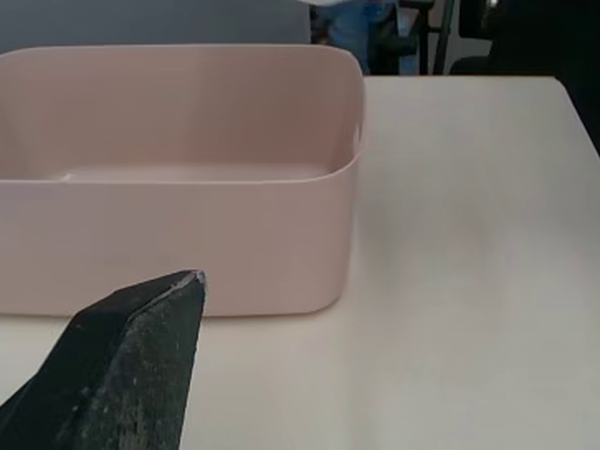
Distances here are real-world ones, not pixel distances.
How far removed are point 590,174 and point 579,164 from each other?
0.050 feet

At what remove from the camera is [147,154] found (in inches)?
18.80

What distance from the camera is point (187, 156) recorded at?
1.561 feet

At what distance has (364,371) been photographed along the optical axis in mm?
330

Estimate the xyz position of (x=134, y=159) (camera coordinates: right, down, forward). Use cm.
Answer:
(-11.6, -4.6, 48.0)

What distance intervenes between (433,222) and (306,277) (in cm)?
12.1

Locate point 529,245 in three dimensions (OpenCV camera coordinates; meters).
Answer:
(0.144, 0.013, 0.399)

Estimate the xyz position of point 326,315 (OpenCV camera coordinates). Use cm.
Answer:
(1.5, 4.9, 36.3)

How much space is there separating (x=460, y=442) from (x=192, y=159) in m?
0.278

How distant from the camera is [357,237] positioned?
41.4 cm

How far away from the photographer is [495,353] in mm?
332

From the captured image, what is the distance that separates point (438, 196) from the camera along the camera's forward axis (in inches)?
17.56

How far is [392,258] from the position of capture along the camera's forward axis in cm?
39.6

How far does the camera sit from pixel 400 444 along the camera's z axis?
29.4cm

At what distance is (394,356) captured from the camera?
13.25 inches
